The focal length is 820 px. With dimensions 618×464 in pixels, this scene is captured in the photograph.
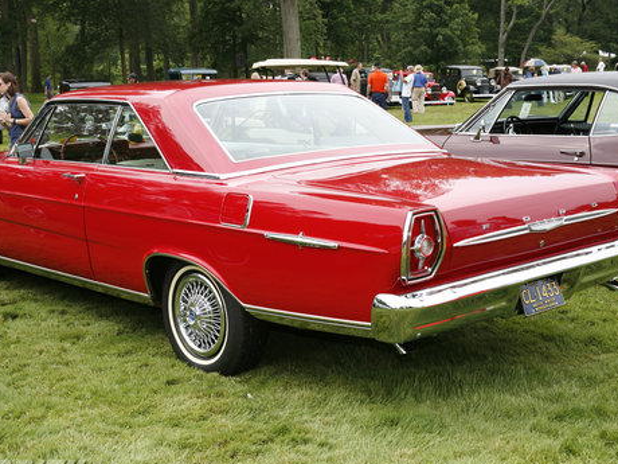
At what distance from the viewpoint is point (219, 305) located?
421 cm

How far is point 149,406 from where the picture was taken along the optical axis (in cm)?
396

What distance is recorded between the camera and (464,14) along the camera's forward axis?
58.3m

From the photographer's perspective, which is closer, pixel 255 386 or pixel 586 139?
pixel 255 386

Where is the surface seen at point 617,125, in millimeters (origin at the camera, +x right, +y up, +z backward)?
(2463, 848, -6599)

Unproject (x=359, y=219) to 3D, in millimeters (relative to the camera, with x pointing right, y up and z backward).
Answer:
(215, 51, -3485)

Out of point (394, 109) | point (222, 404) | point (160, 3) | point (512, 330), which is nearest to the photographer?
point (222, 404)

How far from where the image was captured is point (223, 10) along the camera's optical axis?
2139 inches

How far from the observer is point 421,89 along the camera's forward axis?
26.0 m

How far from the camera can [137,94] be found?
486cm

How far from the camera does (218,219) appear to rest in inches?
159

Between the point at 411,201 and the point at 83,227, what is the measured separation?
225 cm

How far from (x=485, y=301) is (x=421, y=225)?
20.3 inches

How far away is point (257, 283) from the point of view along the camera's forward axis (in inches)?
152

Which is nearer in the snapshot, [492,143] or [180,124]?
[180,124]

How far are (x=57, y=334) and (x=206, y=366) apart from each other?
52.6 inches

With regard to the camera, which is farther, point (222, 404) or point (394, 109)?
point (394, 109)

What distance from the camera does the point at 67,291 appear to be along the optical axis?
627 centimetres

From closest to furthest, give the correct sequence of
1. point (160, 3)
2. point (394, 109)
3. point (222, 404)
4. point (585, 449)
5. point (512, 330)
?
point (585, 449), point (222, 404), point (512, 330), point (394, 109), point (160, 3)

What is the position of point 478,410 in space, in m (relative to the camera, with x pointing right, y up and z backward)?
(0.80, -0.84, -3.83)

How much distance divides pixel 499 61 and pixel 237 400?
58407mm

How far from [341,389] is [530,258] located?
114 cm

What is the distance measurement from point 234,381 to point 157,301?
74 centimetres
